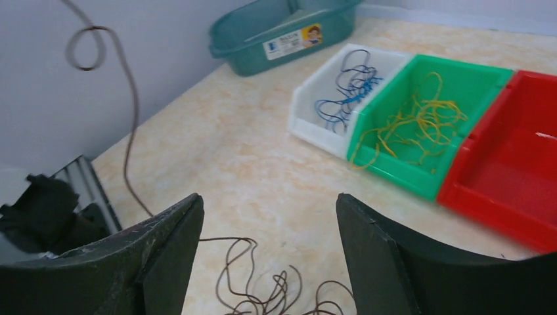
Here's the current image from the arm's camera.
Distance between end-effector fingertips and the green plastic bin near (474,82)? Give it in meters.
0.352m
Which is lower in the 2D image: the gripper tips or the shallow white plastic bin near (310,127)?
The gripper tips
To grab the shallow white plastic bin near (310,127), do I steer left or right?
Right
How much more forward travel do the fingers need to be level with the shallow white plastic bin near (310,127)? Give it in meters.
0.234m
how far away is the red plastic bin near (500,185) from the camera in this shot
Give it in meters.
0.325m
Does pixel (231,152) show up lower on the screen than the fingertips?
No
